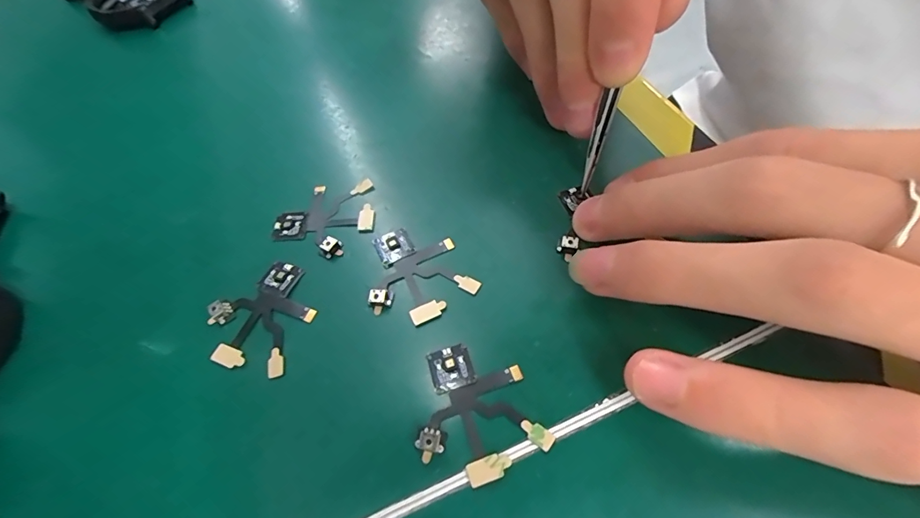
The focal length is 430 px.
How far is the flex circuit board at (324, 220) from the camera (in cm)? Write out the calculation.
Endpoints: (273, 226), (374, 211)
Actual size ~ 3.6 cm
Size in pixels = sqrt((374 - 273)**2 + (226 - 211)**2) = 102 px
Depth = focal length * actual size / size in pixels = 430 * 3.6 / 102 = 15.2 cm
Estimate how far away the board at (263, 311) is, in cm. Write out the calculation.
Endpoints: (276, 262), (275, 378)
Actual size ~ 3.6 cm
Size in pixels = sqrt((276 - 275)**2 + (378 - 262)**2) = 116 px
Depth = focal length * actual size / size in pixels = 430 * 3.6 / 116 = 13.3 cm
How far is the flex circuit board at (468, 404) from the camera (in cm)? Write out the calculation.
Endpoints: (467, 352), (467, 477)
Actual size ~ 3.3 cm
Size in pixels = 477 - 352 = 125 px
Depth = focal length * actual size / size in pixels = 430 * 3.3 / 125 = 11.4 cm
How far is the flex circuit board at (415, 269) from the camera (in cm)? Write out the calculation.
Endpoints: (369, 289), (479, 289)
Actual size ~ 3.5 cm
Size in pixels = 479 - 369 = 110 px
Depth = focal length * actual size / size in pixels = 430 * 3.5 / 110 = 13.7 cm
